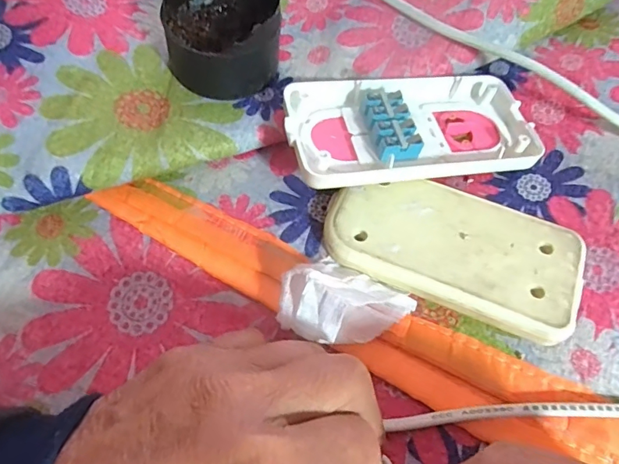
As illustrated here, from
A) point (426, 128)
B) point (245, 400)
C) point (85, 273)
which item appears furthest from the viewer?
point (426, 128)

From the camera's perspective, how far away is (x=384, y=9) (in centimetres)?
25.6

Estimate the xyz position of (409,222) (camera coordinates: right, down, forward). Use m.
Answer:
(0.046, -0.004, 0.211)

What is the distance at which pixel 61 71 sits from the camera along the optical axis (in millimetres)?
224

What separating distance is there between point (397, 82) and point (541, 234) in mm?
108

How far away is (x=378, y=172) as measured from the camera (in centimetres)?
21.9

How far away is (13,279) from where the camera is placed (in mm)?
213

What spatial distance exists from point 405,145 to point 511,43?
0.345ft

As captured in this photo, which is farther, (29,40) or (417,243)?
(29,40)

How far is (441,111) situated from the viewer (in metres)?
0.248

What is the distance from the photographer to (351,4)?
0.263 meters

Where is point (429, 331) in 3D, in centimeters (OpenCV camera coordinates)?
(5.3, 4.4, 20.1)

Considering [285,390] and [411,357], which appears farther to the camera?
[411,357]

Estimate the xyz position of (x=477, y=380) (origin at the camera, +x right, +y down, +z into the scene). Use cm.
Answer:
(7.2, 6.3, 19.5)

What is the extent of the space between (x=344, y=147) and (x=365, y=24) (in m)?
0.081

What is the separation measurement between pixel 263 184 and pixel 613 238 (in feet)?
0.559

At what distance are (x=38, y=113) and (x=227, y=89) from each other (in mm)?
88

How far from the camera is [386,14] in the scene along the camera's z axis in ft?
0.833

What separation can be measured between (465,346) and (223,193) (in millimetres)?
134

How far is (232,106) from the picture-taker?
9.34 inches

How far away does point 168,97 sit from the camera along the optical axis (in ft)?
0.762

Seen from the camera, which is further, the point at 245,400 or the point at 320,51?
the point at 320,51

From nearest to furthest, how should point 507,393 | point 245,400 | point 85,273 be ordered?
point 245,400
point 507,393
point 85,273
